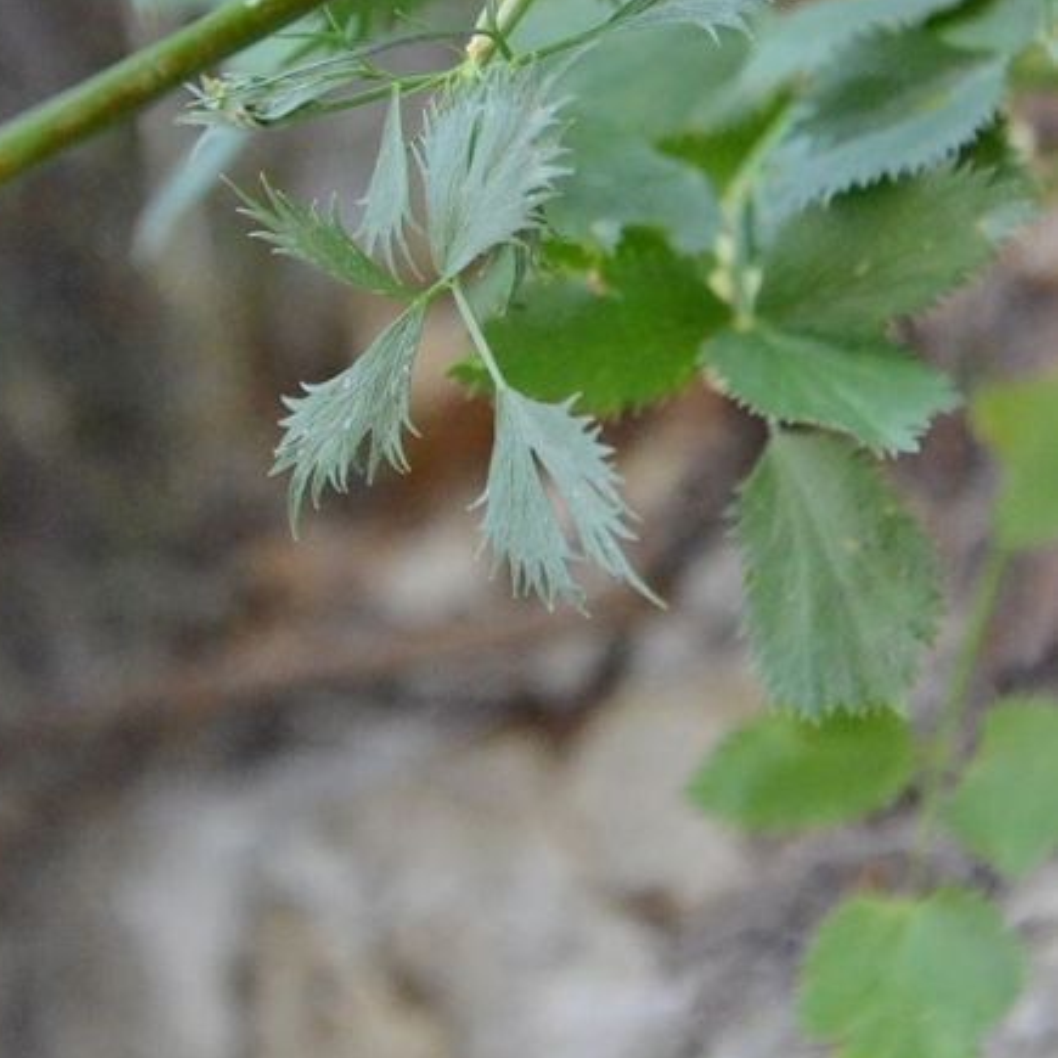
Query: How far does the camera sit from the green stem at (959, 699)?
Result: Approx. 275 mm
